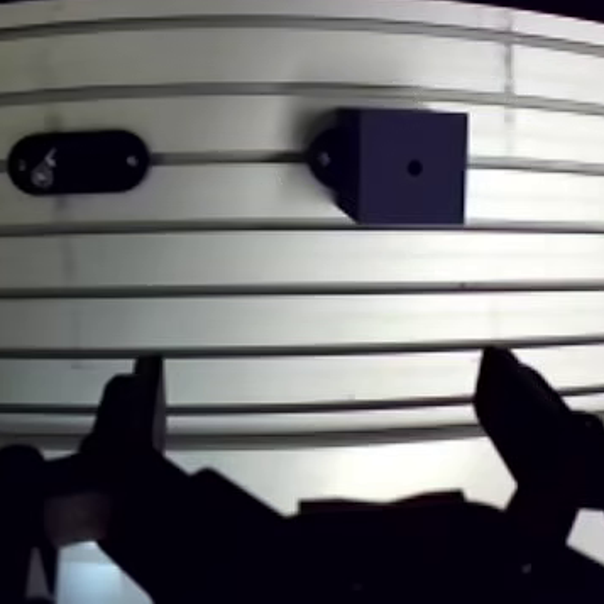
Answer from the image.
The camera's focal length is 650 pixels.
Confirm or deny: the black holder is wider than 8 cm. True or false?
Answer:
False
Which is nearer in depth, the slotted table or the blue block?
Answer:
The blue block
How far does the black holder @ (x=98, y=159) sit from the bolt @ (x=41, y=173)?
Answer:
Approx. 4.9 cm
